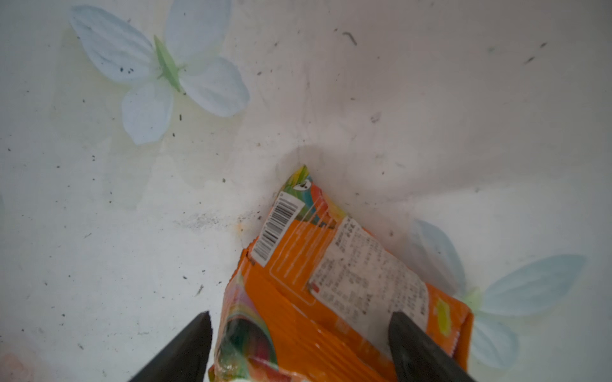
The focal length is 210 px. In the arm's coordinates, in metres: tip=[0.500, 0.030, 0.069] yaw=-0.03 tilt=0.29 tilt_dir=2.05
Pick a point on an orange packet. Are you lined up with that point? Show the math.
Orange packet: at (317, 288)
Going straight down, the gripper lands at: (297, 324)
Gap right in the picture ~ 0.009 m
Gap up in the picture ~ 0.014 m
Picture right, in the arm's axes = (cos(yaw), sin(yaw)) = (cos(-0.03), sin(-0.03)) = (1.000, -0.030)
Picture up, in the arm's axes = (-sin(yaw), cos(yaw)) = (0.030, 1.000)
Move = gap right * picture right + gap up * picture up = 0.009 * (1.000, -0.030) + 0.014 * (0.030, 1.000) = (0.009, 0.014) m
Goal = tip + move = (0.500, 0.030) + (0.009, 0.014) = (0.509, 0.044) m
Length of the move = sqrt(0.009**2 + 0.014**2) = 0.017 m
Lined up (within 0.02 m)? 0.017 < 0.02, so yes
